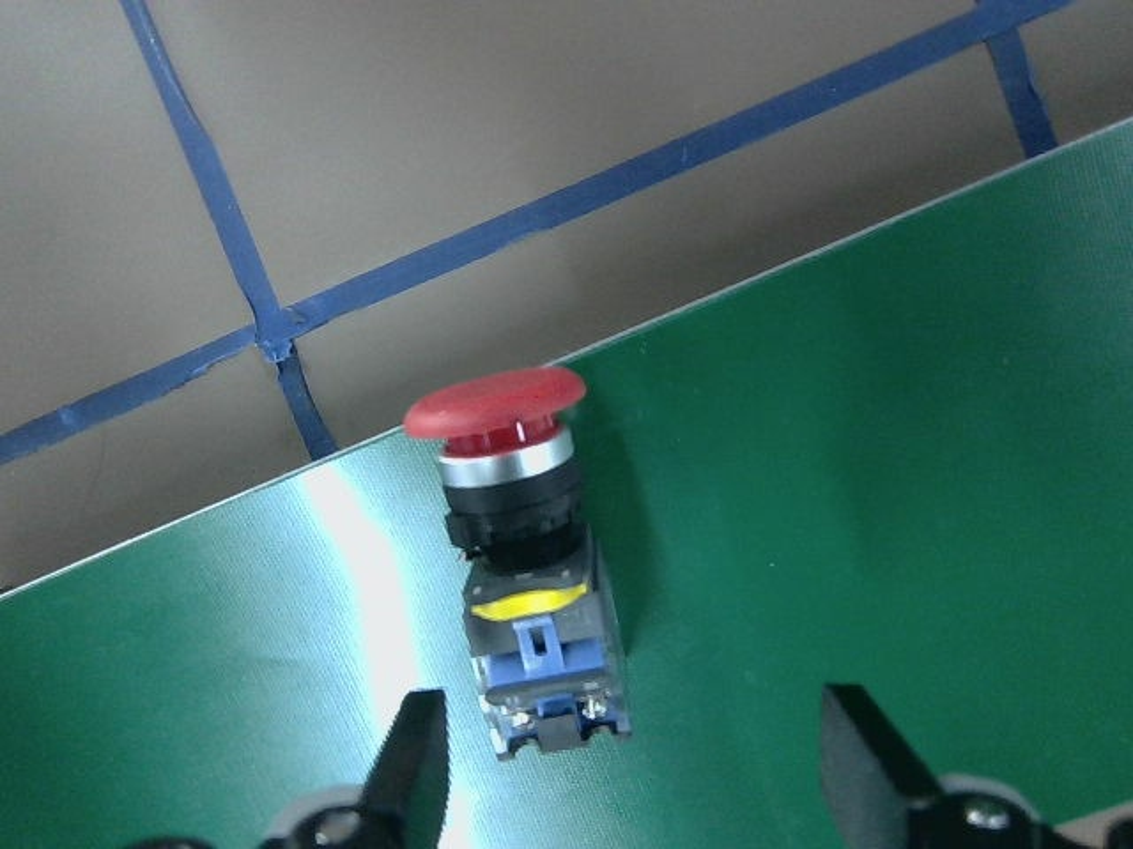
<question>In the picture, is moving to the glossy green conveyor belt at (859, 460) from the centre a move away from or towards the left edge?</question>
<answer>Away from</answer>
<question>Passing an item from the spot of the red-capped button at (493, 414) to the spot of the glossy green conveyor belt at (859, 460), which image direction does it move: left or right?</question>
<answer>Right</answer>
